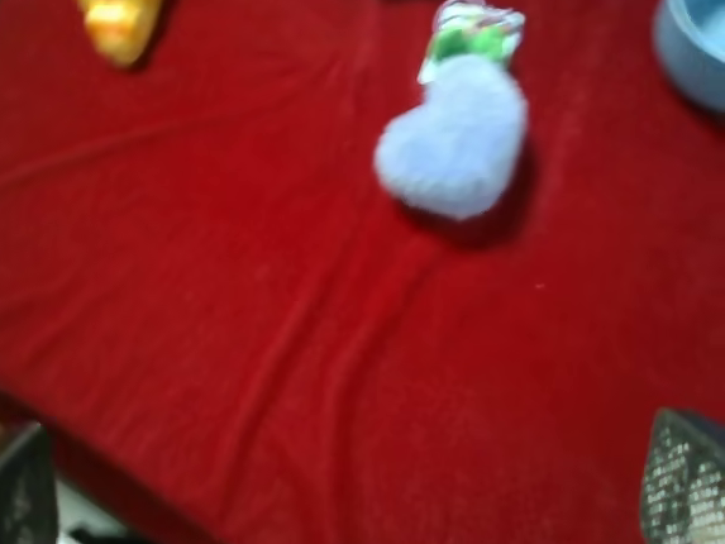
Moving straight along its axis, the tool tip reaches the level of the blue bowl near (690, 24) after 0.335 m.
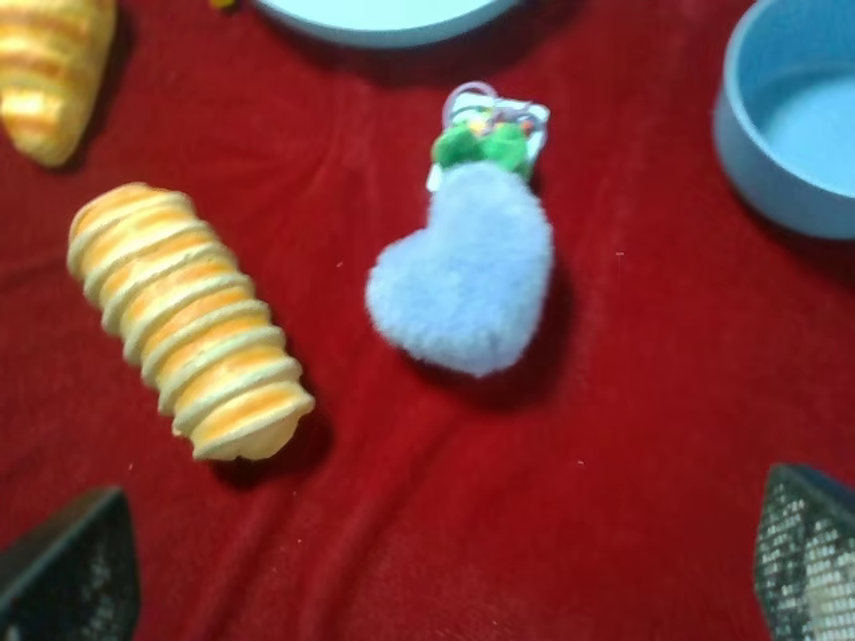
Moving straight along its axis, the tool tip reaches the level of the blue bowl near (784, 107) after 0.305 m.
